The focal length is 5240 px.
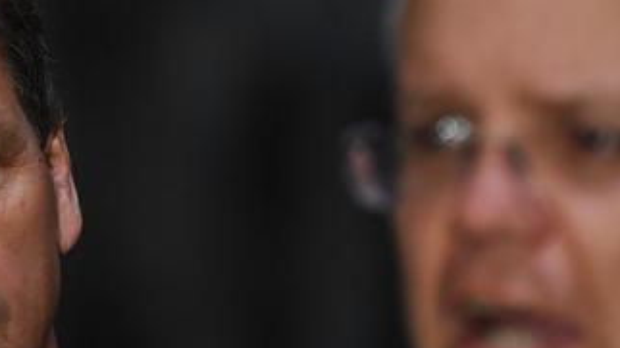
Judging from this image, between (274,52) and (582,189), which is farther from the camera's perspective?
(274,52)

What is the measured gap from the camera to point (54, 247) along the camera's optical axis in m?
8.14

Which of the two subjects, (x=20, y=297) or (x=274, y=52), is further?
(x=274, y=52)

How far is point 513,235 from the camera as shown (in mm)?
5365

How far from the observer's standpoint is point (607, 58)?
17.7 feet

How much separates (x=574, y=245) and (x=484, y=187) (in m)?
0.11

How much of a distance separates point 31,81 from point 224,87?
943 centimetres

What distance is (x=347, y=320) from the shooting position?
1783 cm

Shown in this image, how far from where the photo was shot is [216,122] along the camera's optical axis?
1758 cm

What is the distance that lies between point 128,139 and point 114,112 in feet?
0.39

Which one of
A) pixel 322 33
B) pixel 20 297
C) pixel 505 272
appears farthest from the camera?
pixel 322 33

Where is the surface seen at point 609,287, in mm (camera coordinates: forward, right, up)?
(5386, 308, -117)

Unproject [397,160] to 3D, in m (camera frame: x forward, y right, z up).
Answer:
(5.74, 0.10, 0.01)

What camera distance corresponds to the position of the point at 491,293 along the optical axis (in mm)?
5365

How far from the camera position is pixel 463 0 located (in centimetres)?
555

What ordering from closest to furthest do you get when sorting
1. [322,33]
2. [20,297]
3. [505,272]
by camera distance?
[505,272]
[20,297]
[322,33]

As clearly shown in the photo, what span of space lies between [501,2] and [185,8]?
39.6ft

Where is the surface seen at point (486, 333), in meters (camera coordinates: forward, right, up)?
(5.43, 0.18, -0.17)

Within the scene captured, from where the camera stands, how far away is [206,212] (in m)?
17.6

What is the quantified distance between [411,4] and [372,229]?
12207 millimetres

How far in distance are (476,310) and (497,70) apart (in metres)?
0.26

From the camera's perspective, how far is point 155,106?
17.5 metres

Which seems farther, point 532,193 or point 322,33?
point 322,33
